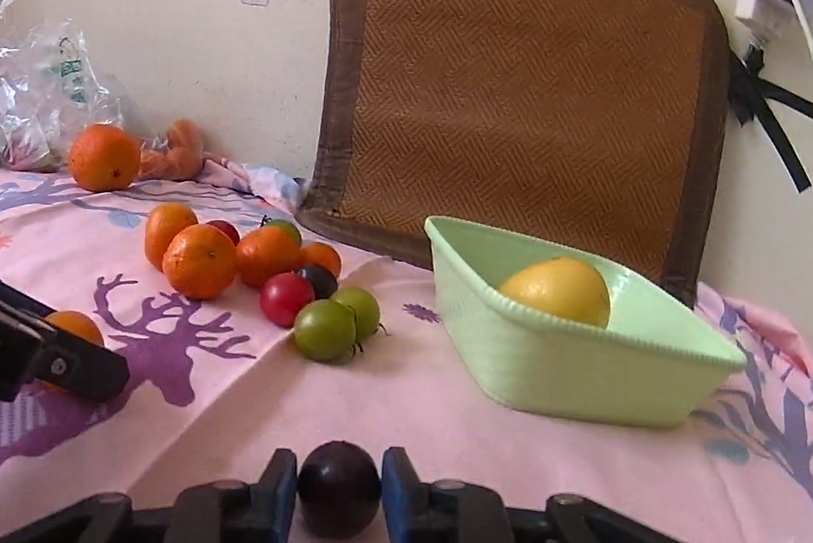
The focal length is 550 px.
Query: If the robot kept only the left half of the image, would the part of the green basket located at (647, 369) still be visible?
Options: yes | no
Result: no
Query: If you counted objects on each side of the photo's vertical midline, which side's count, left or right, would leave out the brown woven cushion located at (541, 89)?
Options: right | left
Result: left
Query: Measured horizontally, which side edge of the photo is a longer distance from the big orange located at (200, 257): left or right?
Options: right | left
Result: right
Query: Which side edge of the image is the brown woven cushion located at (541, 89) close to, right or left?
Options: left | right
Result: right
